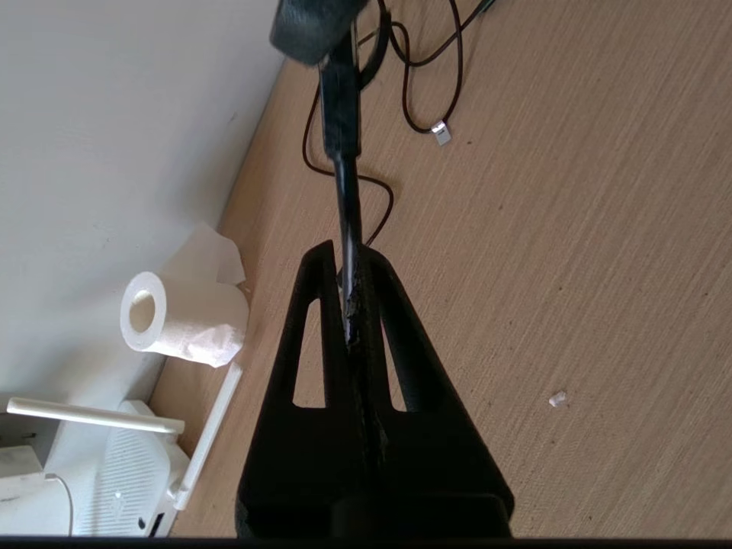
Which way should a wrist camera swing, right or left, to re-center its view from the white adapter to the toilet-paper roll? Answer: Right
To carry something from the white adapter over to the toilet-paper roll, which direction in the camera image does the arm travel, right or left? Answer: Right
